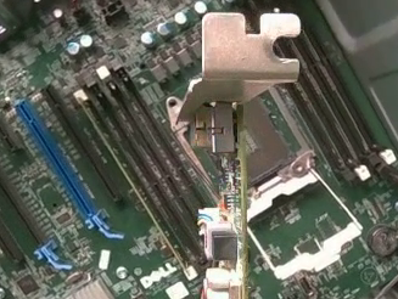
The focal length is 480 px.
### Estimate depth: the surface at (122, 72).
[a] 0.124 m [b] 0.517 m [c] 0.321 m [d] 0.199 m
c

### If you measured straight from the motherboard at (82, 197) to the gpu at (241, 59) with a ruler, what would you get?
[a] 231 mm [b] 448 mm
a

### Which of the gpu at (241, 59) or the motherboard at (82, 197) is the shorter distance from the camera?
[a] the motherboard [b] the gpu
b

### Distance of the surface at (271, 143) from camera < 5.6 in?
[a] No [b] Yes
a

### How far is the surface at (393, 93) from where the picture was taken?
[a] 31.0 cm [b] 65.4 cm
a

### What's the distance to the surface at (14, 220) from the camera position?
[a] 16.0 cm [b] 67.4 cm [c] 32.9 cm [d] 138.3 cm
c

